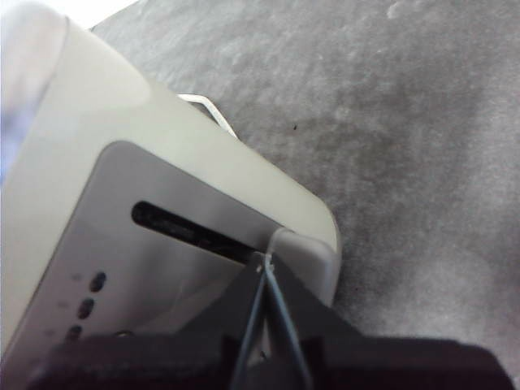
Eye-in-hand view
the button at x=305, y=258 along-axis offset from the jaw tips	1.4 inches
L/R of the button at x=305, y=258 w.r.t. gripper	right
